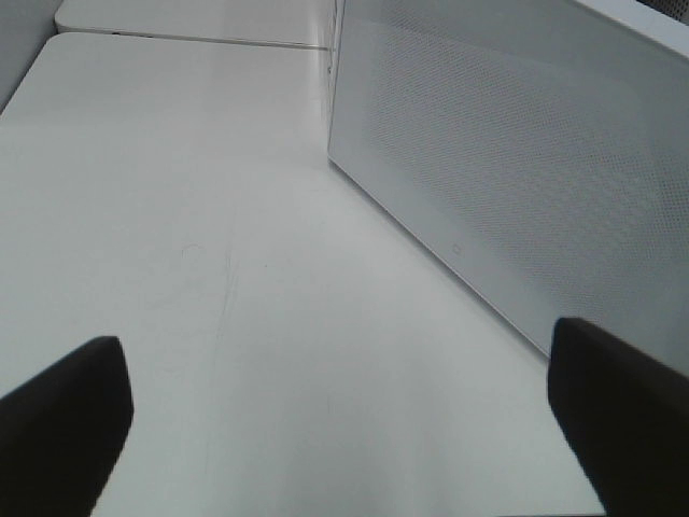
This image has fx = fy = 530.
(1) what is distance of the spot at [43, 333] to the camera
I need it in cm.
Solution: approximately 40.3 cm
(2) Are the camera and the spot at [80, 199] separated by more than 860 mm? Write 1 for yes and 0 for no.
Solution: 0
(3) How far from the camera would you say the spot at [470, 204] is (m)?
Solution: approximately 0.413 m
